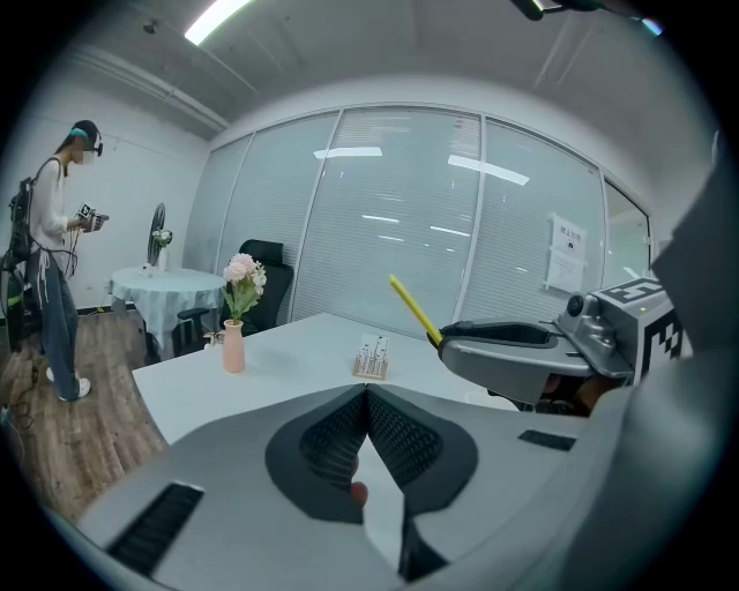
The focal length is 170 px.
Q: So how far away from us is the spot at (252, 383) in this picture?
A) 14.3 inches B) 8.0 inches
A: A)
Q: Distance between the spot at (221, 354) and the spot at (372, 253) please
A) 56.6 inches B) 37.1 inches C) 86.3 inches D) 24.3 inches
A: B)
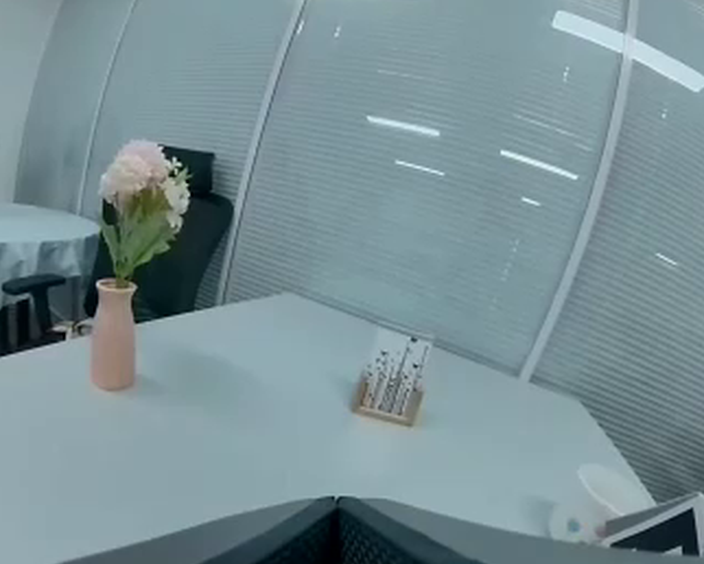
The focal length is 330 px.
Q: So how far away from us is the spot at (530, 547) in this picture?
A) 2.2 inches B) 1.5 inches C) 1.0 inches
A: A)
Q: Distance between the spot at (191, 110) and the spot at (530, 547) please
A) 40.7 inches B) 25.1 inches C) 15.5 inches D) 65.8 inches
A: D)
